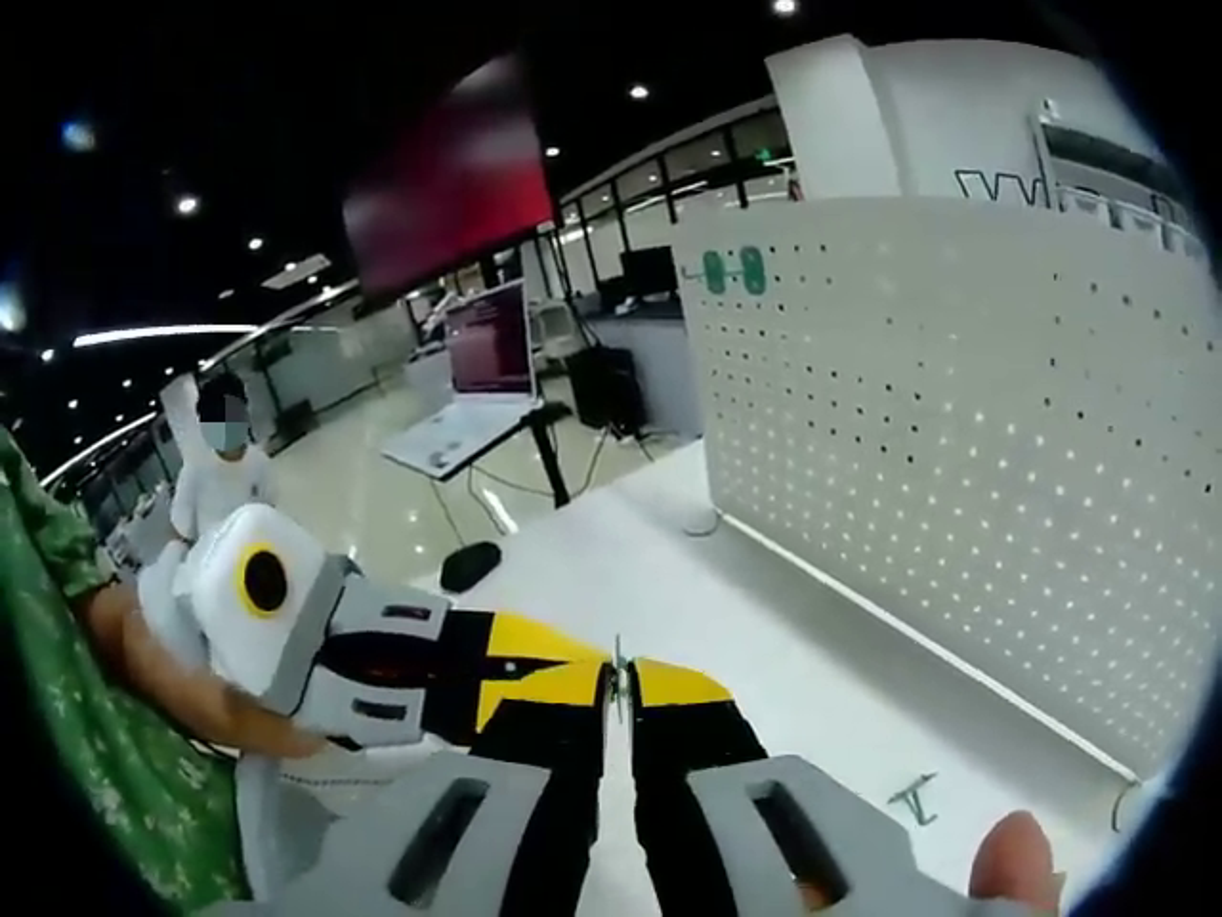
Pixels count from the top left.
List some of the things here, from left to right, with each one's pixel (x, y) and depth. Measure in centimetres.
1. black computer mouse: [464, 568]; 51.2 cm
2. large display screen: [466, 178]; 50.3 cm
3. silver laptop: [487, 335]; 78.6 cm
4. black computer monitor: [611, 291]; 277.8 cm
5. black computer monitor: [646, 272]; 266.6 cm
6. green pegboard holder: [751, 268]; 31.0 cm

